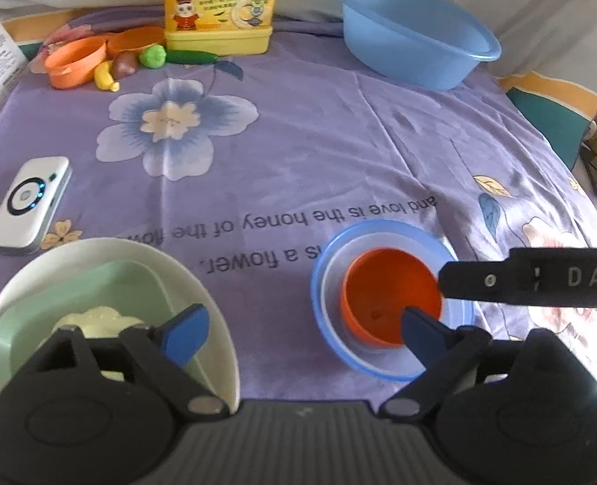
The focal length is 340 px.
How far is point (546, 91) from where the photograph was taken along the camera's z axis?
1.617 feet

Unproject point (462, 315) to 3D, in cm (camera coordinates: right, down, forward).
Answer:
(10.6, 4.9, 19.5)

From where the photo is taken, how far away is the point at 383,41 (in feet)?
1.196

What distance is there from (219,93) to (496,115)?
0.405m

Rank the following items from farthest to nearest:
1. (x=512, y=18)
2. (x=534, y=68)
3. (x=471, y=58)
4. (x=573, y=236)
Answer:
1. (x=534, y=68)
2. (x=512, y=18)
3. (x=471, y=58)
4. (x=573, y=236)

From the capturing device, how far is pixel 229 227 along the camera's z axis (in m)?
0.246

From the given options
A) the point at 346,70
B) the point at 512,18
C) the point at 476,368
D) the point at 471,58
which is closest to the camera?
the point at 476,368

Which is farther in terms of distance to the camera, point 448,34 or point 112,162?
point 448,34

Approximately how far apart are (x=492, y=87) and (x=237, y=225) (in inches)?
21.48

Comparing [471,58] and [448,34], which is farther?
[448,34]

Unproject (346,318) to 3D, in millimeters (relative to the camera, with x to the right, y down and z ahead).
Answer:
(26, 42, 179)

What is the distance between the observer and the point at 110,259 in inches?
7.83

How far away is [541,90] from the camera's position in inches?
19.81

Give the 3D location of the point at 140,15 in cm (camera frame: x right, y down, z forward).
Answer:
(-24.8, -34.8, 38.8)

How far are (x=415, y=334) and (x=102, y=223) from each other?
0.768ft

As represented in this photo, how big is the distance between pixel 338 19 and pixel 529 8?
1.364 ft

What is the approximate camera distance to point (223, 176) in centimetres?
27.6

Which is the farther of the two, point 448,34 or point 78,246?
point 448,34

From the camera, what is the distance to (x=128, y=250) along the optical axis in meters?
0.202

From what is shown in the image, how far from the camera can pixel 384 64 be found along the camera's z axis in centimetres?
40.4

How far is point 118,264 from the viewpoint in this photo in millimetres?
198

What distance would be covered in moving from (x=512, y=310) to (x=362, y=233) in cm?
15.9

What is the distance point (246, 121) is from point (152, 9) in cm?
29.7
